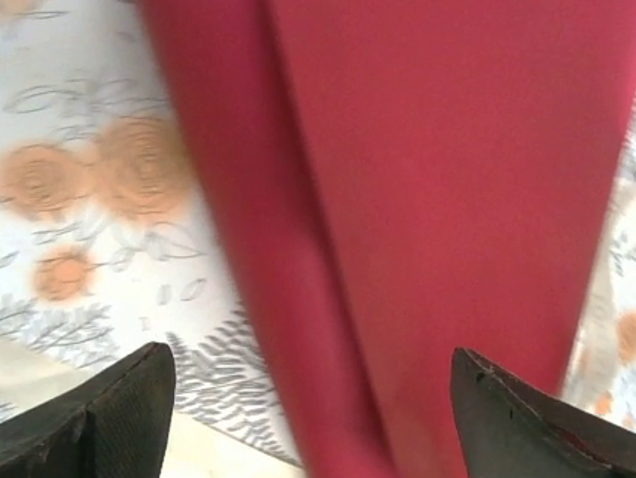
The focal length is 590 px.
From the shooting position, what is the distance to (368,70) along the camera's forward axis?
22.3 centimetres

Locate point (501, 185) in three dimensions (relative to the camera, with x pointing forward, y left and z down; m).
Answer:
(0.284, -0.088, -0.025)

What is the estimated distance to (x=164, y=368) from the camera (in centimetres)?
14.0

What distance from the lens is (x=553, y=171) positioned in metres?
0.31

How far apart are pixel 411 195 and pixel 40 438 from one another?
0.609 ft

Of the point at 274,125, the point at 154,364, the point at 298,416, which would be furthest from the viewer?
the point at 298,416

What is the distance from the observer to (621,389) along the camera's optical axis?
0.43m

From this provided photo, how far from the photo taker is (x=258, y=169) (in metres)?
0.22

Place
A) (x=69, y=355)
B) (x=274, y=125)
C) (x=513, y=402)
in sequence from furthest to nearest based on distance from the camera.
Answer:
(x=69, y=355) > (x=274, y=125) > (x=513, y=402)

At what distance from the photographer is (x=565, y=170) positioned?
316mm

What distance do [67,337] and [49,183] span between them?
0.206 feet

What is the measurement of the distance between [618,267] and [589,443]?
379 mm

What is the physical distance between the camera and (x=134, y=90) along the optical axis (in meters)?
0.25

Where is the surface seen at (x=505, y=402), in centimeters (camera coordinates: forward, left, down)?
(10.4, -3.4, 3.0)

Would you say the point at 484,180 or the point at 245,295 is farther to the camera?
the point at 484,180

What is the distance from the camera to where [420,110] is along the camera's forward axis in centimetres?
24.2

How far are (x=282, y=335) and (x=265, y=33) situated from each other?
0.391 ft

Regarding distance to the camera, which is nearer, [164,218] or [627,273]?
[164,218]

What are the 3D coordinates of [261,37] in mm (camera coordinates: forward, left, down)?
(200, 19, -67)

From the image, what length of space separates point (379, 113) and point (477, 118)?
2.44 inches

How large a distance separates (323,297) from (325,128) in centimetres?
6.7

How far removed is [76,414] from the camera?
9.4 cm

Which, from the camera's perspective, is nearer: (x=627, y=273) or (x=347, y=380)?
(x=347, y=380)
